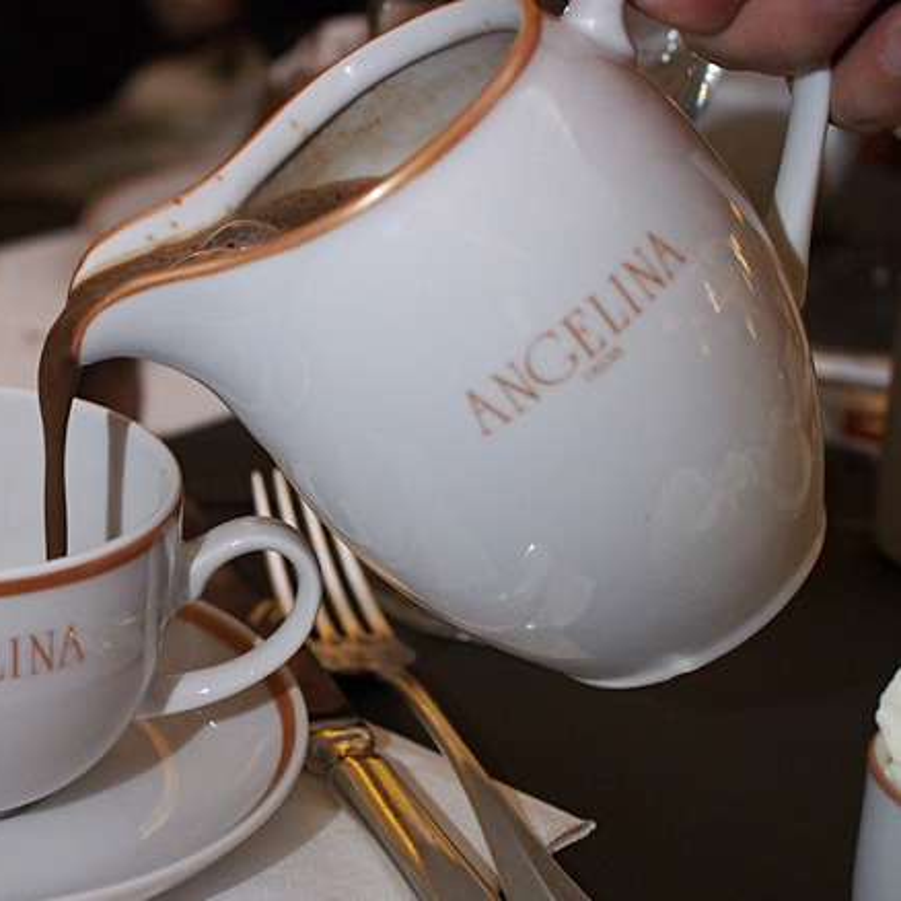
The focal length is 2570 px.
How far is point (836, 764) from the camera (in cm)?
59.2
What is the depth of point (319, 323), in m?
0.504
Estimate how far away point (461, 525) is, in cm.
51.4
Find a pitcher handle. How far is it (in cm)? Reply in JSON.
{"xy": [799, 175], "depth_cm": 55.1}
